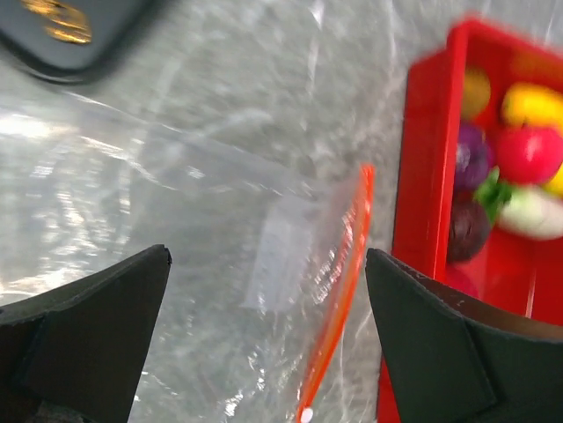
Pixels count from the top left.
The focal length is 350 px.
how far away is the bag at (220, 238) from the camera in this shot Its depth is about 30.2 cm.
So is the surface at (375, 380) further from the camera than 76 cm, would you say? True or false? false
How far is the surface at (123, 126) from where the picture was taken? The camera is 26.5 cm from the surface at (123, 126).
Which is closer: the surface at (112, 326), the surface at (111, 114)? Going with the surface at (112, 326).
